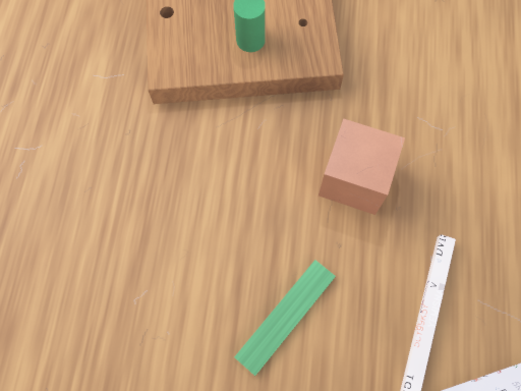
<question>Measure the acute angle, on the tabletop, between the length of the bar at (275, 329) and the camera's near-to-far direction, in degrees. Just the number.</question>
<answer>42</answer>
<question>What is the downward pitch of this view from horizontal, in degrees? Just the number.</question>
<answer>71</answer>
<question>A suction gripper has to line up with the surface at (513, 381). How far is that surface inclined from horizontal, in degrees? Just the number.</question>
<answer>53</answer>
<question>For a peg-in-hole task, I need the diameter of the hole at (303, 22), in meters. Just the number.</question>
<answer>0.006</answer>
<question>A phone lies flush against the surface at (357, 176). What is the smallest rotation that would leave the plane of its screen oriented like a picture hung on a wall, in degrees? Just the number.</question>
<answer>90</answer>
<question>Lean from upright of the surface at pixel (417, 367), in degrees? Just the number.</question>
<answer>90</answer>
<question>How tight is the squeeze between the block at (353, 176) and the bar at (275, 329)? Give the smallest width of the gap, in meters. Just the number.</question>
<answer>0.041</answer>
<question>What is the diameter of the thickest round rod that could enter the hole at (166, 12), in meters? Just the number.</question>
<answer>0.010</answer>
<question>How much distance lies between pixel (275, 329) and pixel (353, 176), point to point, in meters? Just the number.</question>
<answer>0.101</answer>
